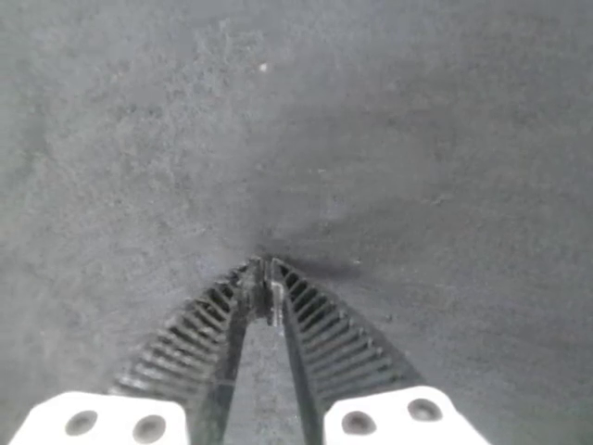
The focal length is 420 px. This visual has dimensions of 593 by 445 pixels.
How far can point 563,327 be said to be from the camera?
11.9 centimetres

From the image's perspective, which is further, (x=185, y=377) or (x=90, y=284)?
(x=90, y=284)

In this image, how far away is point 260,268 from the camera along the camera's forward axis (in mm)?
120

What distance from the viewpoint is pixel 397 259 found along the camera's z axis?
119 mm

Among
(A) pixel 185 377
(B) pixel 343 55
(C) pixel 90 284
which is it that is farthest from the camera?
(C) pixel 90 284

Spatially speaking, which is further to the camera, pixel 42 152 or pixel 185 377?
pixel 42 152

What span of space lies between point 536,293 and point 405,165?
0.05 m

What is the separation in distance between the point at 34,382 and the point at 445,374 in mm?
132

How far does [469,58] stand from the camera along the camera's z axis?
4.17 inches

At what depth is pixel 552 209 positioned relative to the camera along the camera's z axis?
0.11m

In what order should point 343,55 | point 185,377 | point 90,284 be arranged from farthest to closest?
point 90,284
point 343,55
point 185,377

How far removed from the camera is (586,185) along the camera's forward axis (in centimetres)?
11.0

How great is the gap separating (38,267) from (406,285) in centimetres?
11.2

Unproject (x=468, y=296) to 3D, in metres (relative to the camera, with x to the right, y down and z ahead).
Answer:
(0.050, 0.023, 0.120)

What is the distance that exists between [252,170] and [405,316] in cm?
6.1

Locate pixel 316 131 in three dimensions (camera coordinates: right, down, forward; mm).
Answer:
(7, -23, 114)

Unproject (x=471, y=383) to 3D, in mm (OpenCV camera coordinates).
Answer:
(54, 50, 126)

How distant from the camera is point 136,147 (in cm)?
11.9

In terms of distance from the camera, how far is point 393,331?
12.5 cm

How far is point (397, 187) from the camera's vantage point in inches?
4.52

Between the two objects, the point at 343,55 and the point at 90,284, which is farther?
the point at 90,284

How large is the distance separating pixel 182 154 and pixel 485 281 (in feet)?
0.30

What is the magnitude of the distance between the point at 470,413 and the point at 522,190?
0.226ft
